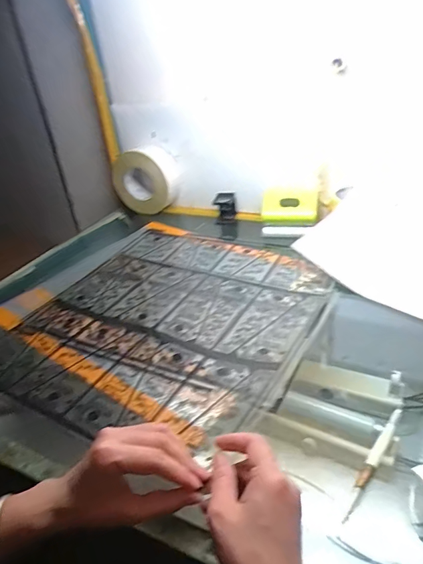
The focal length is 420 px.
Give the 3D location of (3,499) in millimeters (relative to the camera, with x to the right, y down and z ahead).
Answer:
(-184, 193, 372)

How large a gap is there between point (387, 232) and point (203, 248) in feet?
1.069

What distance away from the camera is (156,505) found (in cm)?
34.0

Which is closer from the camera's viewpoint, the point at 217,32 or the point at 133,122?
the point at 217,32

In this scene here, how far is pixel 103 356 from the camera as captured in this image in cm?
55.9

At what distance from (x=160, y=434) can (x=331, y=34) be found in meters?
0.757

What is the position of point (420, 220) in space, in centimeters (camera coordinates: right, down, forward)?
(34.1, -10.0, 68.4)

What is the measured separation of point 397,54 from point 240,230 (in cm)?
44.5

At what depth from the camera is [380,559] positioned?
49.0cm

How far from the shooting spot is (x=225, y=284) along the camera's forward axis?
676 millimetres

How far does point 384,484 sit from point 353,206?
1.365ft

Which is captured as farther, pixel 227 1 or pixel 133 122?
pixel 133 122

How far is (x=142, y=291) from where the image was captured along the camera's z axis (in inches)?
27.28

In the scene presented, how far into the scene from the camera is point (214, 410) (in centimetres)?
45.3

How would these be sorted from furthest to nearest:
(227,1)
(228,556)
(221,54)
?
(221,54)
(227,1)
(228,556)

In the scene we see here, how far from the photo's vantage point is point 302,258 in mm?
712

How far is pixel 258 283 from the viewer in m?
0.671

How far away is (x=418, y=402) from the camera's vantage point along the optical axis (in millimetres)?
628

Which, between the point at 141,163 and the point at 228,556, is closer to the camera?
the point at 228,556

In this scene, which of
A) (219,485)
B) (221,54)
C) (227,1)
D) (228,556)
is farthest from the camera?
(221,54)

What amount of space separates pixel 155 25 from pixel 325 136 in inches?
17.06

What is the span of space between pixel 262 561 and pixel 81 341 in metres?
0.399

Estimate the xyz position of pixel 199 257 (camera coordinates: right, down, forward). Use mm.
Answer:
(-21, -45, 769)
